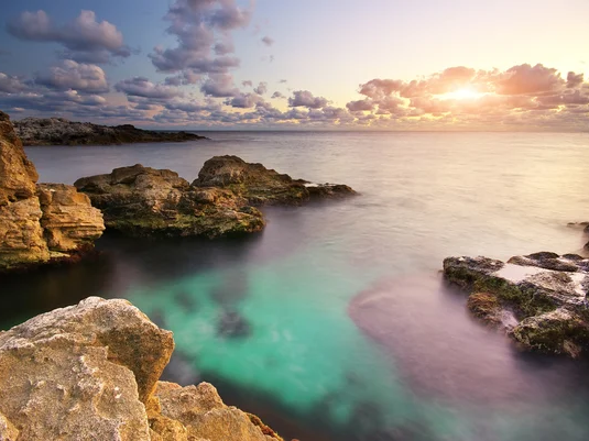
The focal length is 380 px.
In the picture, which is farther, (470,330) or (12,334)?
(470,330)

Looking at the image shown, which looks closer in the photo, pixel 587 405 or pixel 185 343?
pixel 587 405

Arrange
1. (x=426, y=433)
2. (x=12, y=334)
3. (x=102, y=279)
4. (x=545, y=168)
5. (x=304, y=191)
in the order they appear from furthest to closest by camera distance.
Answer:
(x=545, y=168), (x=304, y=191), (x=102, y=279), (x=426, y=433), (x=12, y=334)

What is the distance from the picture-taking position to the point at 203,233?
736 inches

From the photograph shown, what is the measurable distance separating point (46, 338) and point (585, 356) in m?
11.2

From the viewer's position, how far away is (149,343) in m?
3.98

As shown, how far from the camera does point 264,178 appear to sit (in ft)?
89.5

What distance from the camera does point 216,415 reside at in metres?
4.65

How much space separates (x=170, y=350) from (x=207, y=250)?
44.3ft

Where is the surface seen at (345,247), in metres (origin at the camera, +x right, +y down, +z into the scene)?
(2.42, 1.31, 18.14)

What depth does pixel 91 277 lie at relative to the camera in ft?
47.6

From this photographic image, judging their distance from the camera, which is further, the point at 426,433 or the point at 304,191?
the point at 304,191

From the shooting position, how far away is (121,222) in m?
18.8

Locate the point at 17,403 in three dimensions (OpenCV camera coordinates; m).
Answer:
(-2.29, 1.51, 3.16)

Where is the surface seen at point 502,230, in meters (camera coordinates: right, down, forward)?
(11.26, 0.53, 20.46)

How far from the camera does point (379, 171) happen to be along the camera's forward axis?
4514 cm

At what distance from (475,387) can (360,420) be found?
289 cm

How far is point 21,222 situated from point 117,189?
708 cm

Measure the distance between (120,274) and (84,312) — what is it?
11.9m

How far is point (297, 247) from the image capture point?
18078 millimetres

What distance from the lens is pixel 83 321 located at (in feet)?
13.0

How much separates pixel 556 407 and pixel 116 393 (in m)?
8.98

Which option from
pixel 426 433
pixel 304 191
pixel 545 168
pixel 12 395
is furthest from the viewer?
pixel 545 168
